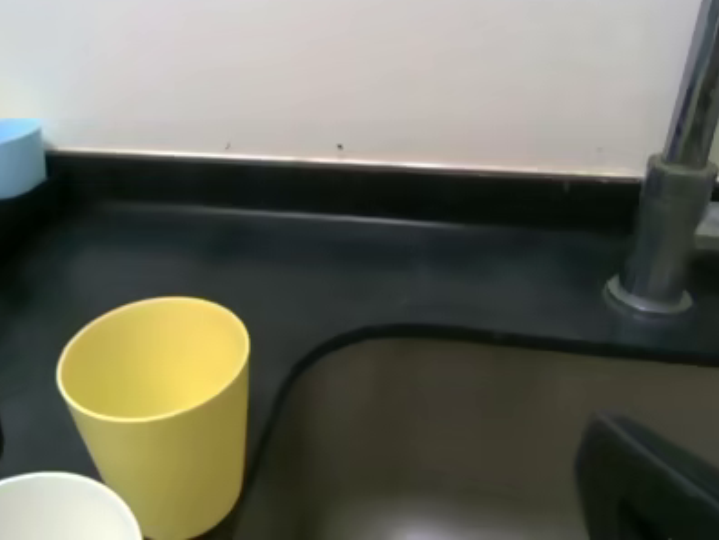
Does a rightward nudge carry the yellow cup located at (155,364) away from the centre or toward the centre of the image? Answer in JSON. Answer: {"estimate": "toward the centre"}
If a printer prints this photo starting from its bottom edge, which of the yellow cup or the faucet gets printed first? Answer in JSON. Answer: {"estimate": "the yellow cup"}
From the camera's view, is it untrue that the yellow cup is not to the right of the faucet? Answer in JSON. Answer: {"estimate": "no"}
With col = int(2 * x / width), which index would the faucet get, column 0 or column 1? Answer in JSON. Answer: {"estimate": "column 1"}
